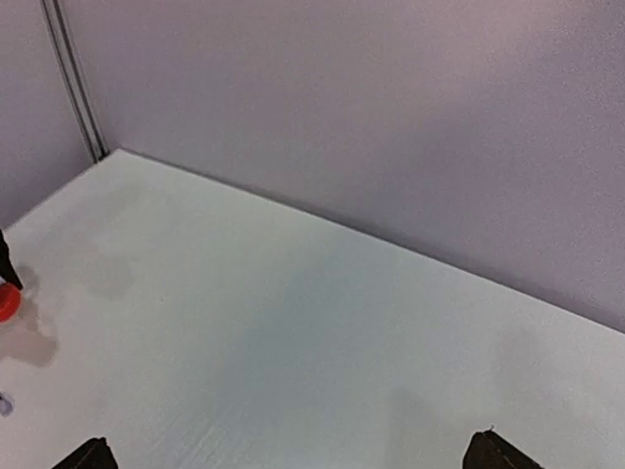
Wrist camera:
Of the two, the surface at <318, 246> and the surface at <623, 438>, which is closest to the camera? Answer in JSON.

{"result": "surface at <623, 438>"}

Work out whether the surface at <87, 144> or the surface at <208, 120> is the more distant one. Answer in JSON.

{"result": "surface at <87, 144>"}

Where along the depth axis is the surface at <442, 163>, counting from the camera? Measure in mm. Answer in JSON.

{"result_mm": 405}

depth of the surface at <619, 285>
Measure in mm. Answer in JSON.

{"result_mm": 359}

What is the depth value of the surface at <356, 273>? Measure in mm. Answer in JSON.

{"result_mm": 458}

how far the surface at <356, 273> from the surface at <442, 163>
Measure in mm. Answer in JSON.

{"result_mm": 149}

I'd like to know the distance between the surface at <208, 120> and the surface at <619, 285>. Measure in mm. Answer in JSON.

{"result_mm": 534}

